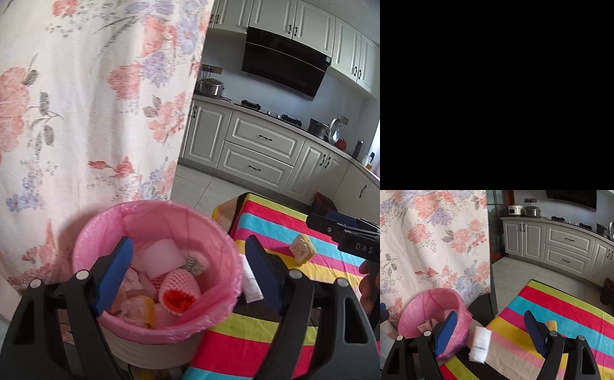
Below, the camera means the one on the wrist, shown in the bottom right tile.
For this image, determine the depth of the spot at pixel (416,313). around 30.2 centimeters
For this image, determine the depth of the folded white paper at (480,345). around 22.2 centimeters
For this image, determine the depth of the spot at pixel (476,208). around 39.9 centimeters
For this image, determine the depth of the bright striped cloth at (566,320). around 26.7 centimeters
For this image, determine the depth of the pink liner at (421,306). around 32.5 centimeters
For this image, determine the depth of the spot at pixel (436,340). around 6.3 centimeters
